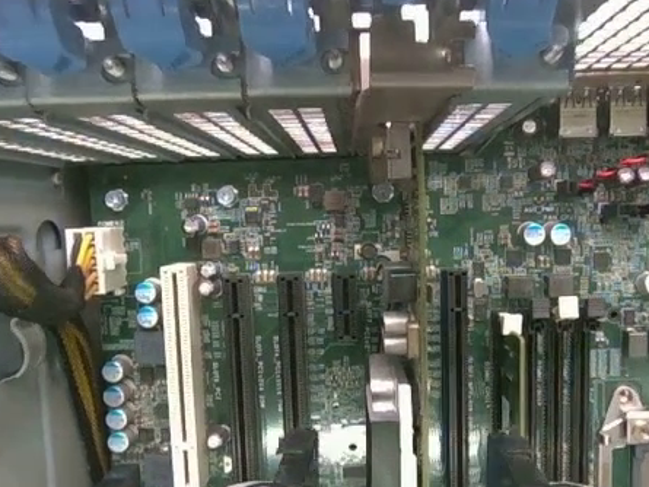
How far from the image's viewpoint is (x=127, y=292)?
22.4 cm

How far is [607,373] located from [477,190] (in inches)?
3.47

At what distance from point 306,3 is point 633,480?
0.709ft

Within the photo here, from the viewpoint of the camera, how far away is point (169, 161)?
21.8cm

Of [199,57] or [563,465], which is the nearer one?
[199,57]

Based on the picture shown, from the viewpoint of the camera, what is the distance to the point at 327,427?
0.221 metres

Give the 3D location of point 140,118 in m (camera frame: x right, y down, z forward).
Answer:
(-0.040, -0.027, 0.130)

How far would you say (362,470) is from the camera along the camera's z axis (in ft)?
0.725

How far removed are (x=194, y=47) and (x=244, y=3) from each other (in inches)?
0.53

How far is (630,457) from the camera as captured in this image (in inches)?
8.38

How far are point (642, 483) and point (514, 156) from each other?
0.454 feet

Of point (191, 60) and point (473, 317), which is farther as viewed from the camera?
point (473, 317)

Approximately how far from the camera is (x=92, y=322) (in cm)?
21.8

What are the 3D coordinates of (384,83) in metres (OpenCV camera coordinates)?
(0.011, -0.030, 0.107)

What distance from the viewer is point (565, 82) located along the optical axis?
0.106 meters

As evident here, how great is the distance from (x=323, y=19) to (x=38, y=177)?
0.452ft

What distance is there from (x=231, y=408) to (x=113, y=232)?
0.079 meters

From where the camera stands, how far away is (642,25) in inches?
5.21

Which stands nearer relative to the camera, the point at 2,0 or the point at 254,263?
the point at 2,0

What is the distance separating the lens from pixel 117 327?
22.5 centimetres

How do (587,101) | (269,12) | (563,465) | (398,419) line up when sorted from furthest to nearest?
(563,465)
(587,101)
(398,419)
(269,12)

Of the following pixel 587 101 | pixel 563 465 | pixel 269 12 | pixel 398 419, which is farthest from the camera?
pixel 563 465

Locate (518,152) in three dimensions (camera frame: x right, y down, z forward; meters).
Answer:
(0.073, -0.034, 0.212)
